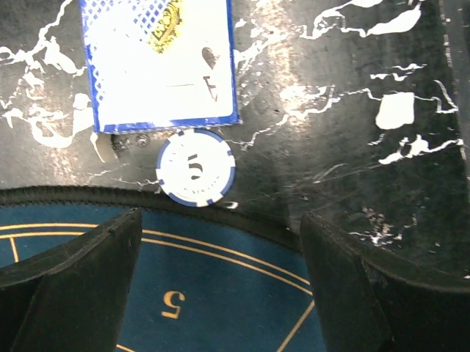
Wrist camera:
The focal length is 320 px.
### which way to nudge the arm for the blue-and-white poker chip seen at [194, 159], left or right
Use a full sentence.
With respect to the fingers, the blue-and-white poker chip seen at [194, 159] is located on the left.

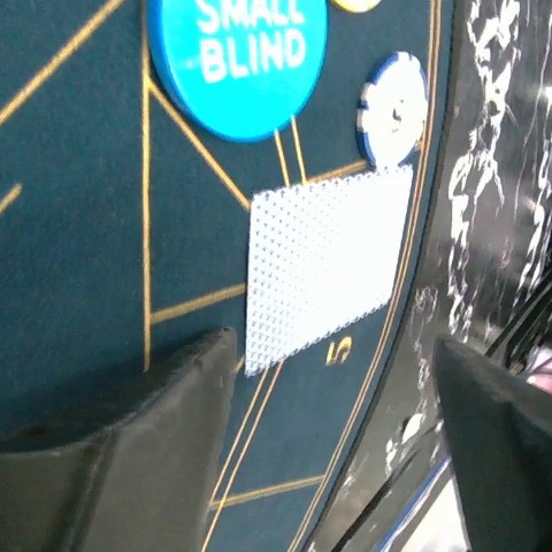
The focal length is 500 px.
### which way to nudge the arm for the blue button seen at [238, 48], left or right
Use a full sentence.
With respect to the fingers, the blue button seen at [238, 48] is located on the left.

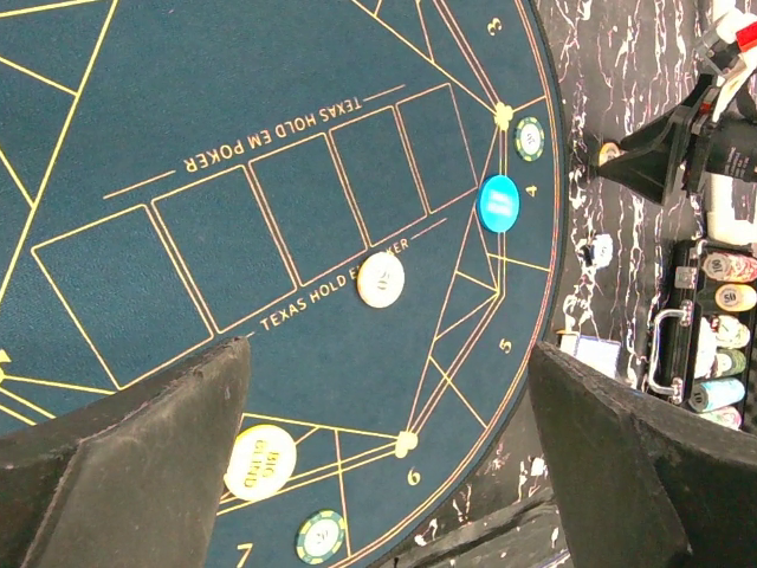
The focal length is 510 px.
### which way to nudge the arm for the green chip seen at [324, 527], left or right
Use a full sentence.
With respect to the fingers, the green chip seen at [324, 527] is located on the left.

